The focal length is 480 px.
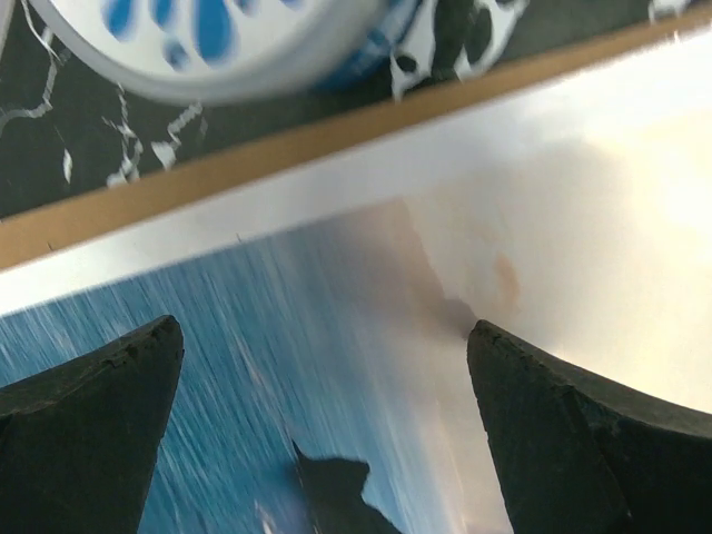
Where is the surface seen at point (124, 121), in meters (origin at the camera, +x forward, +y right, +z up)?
(0.153, -0.076, 0.047)

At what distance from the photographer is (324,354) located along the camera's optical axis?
0.168m

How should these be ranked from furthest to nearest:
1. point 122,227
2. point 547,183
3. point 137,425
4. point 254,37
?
point 122,227
point 547,183
point 137,425
point 254,37

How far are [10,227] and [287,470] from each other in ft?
0.462

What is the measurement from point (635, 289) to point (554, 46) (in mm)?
71

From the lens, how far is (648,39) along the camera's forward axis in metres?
0.121

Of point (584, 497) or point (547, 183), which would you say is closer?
point (584, 497)

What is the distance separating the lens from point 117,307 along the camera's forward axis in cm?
17.8

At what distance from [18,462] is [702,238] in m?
0.162

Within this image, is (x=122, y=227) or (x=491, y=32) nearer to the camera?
(x=491, y=32)

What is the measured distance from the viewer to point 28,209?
17.1 centimetres

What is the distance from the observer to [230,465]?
194 millimetres

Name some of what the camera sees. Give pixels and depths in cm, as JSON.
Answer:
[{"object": "brown board", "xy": [204, 179], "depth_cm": 15.4}]

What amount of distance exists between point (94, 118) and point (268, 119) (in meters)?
0.061

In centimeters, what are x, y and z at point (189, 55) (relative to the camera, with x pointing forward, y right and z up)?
(7.5, -2.6, 3.4)

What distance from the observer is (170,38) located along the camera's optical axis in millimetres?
74

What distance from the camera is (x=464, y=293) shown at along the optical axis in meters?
0.151

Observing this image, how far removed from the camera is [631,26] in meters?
0.121
